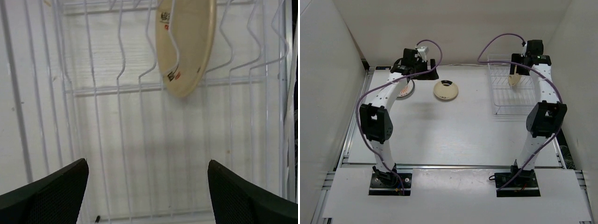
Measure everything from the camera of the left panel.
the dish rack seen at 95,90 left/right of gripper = left
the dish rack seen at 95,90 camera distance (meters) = 0.333
